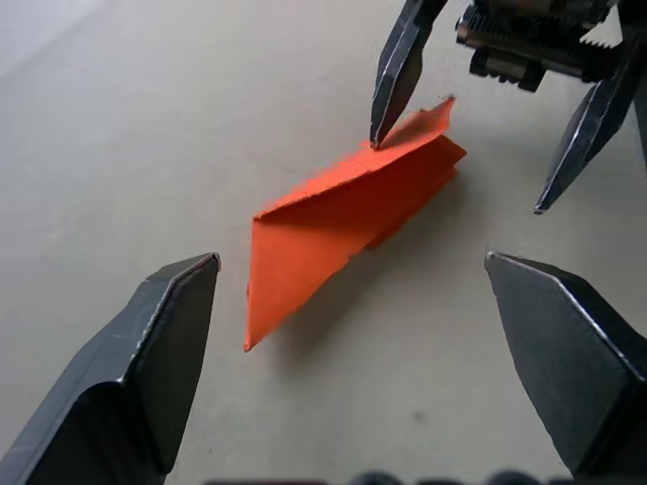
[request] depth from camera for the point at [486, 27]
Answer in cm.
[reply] Roughly 16.2 centimeters.
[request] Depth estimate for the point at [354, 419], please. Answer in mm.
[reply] Roughly 135 millimeters.
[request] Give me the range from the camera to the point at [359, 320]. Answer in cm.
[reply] Roughly 15.4 centimeters.
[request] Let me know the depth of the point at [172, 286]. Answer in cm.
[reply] Roughly 7.2 centimeters.
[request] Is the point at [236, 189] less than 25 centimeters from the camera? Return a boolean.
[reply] True
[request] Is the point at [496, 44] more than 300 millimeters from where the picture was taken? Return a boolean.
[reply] False
